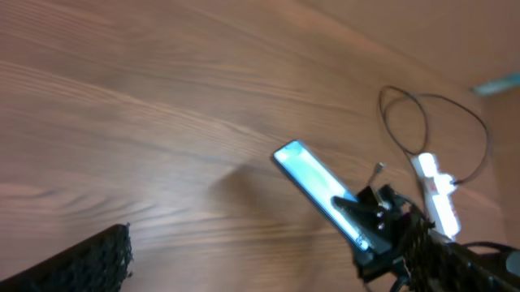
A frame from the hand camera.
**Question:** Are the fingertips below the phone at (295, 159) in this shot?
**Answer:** Yes.

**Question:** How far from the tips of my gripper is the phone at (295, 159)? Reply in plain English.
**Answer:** Straight-line range from the fingertips to the phone: 245 mm.

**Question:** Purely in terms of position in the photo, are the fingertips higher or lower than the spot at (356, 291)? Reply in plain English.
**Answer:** In the photo, the fingertips appear higher than the spot at (356, 291).

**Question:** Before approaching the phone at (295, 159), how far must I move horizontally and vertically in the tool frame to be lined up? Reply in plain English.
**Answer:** The alignment correction needed for the phone at (295, 159) in the gripper's frame is 44 mm right and 90 mm down.

